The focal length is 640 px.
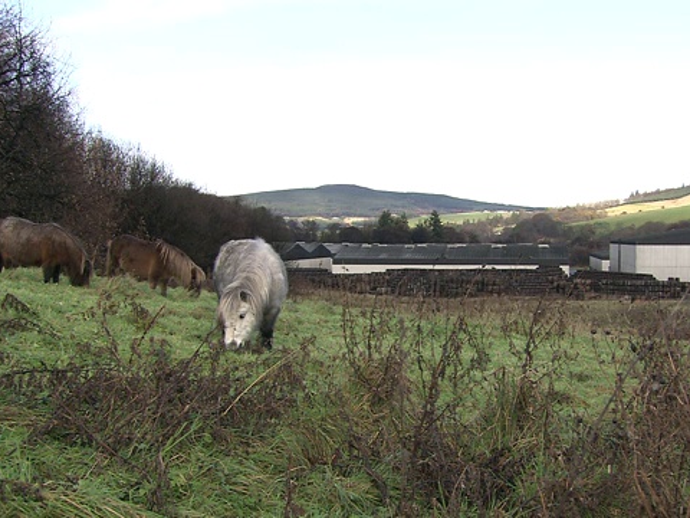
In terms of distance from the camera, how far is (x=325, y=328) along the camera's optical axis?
11464 mm

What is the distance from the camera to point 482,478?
4.18 metres

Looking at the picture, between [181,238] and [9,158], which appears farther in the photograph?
[181,238]

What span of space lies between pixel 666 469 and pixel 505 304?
14741mm

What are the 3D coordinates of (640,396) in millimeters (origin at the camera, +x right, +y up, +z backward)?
(1977, -919, -4214)

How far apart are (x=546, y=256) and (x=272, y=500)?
6397cm

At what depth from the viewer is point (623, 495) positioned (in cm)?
394

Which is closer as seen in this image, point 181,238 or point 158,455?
point 158,455

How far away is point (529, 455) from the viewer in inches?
179

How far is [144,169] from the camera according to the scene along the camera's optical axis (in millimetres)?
48704

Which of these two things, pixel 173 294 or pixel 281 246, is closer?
pixel 173 294

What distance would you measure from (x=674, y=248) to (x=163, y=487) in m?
65.5

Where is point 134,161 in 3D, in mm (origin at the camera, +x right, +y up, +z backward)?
(-15839, 7300, -48281)

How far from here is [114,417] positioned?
163 inches

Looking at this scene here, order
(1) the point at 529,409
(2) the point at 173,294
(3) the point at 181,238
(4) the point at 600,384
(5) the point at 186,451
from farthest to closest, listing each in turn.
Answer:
(3) the point at 181,238, (2) the point at 173,294, (4) the point at 600,384, (1) the point at 529,409, (5) the point at 186,451

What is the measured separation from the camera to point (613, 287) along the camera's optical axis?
38697mm

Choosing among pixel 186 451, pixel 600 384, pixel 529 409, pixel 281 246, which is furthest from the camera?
pixel 281 246

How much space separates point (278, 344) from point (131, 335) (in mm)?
2444

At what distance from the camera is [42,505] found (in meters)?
3.20

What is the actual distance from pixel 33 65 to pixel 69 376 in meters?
20.6

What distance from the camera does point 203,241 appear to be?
4678 cm

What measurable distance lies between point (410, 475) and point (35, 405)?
2.55 meters

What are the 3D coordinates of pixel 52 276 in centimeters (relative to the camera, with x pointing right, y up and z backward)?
(-571, -35, -1256)
